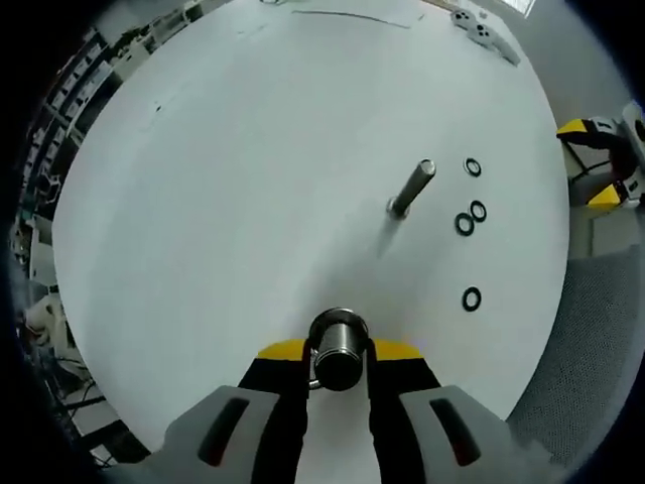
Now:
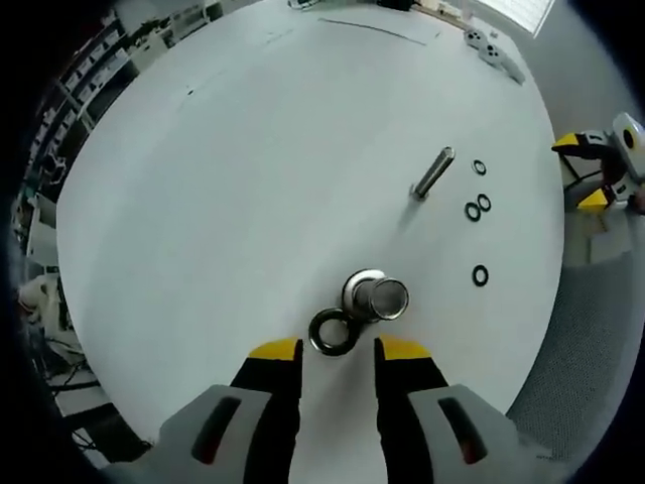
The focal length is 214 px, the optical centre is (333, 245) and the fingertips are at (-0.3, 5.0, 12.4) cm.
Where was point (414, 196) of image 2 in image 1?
[392, 214]
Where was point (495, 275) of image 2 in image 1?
[489, 297]
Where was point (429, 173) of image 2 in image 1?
[408, 188]
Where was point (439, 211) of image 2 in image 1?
[424, 227]
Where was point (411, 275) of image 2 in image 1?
[394, 302]
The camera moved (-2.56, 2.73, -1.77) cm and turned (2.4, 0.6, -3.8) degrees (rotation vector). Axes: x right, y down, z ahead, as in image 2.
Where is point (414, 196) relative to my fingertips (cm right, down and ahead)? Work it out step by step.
In image 1: (392, 214)
Lens distortion: too large to triangulate
Estimated depth ≈ 17.1 cm
Right of the camera ≈ 7.0 cm
Down from the camera ≈ -4.2 cm
From the fingertips = (right, down, depth) − fingertips = (7.0, -4.2, 17.1) − (-0.3, 5.0, 12.4) = (7.3, -9.2, 4.7) cm
Would the fingertips close on that exact spot? no
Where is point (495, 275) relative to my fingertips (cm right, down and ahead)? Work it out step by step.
In image 1: (489, 297)
Lens distortion: too large to triangulate
Estimated depth ≈ 15.5 cm
Right of the camera ≈ 15.0 cm
Down from the camera ≈ 2.8 cm
From the fingertips = (right, down, depth) − fingertips = (15.0, 2.8, 15.5) − (-0.3, 5.0, 12.4) = (15.3, -2.2, 3.1) cm
Would the fingertips close on that exact spot? no
